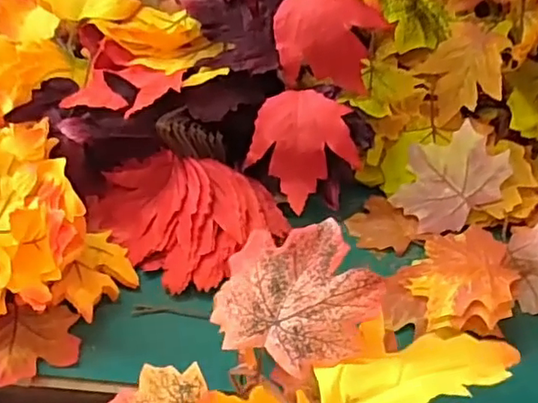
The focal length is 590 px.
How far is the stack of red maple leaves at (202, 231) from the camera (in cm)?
47.9
